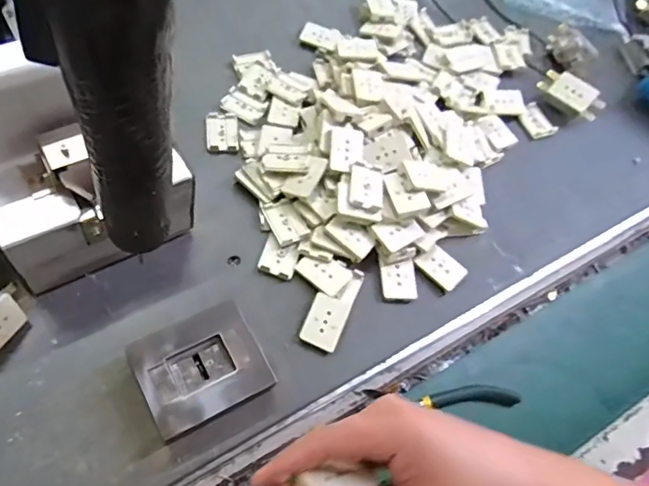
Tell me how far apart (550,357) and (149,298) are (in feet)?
1.094

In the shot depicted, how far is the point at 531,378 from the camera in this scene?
1.452ft

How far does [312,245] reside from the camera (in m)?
0.400

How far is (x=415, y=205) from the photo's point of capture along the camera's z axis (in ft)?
1.327

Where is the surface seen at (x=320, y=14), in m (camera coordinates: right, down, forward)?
(-0.007, -0.236, 0.527)

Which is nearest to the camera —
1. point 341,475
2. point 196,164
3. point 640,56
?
point 341,475

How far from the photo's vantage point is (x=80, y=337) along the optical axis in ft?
1.102

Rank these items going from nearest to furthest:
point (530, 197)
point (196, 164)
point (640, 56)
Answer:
point (196, 164) → point (530, 197) → point (640, 56)

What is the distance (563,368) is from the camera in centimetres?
45.8

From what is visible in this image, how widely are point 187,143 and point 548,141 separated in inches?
13.35

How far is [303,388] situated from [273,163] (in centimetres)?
17.5

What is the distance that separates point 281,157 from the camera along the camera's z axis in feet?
1.353

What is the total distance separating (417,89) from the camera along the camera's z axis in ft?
1.607

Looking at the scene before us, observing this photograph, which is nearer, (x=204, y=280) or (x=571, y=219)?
(x=204, y=280)

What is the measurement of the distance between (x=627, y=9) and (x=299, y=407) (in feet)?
1.908

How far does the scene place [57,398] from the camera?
31.4 centimetres

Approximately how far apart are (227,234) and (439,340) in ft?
0.634

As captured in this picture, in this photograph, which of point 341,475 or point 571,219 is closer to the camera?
point 341,475

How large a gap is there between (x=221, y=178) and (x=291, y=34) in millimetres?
184

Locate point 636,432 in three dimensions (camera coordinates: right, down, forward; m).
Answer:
(0.245, 0.152, 0.449)

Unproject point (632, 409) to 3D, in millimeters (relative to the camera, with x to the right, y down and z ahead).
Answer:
(246, 136, 457)

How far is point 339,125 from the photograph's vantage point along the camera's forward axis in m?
0.421

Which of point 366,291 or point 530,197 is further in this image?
point 530,197
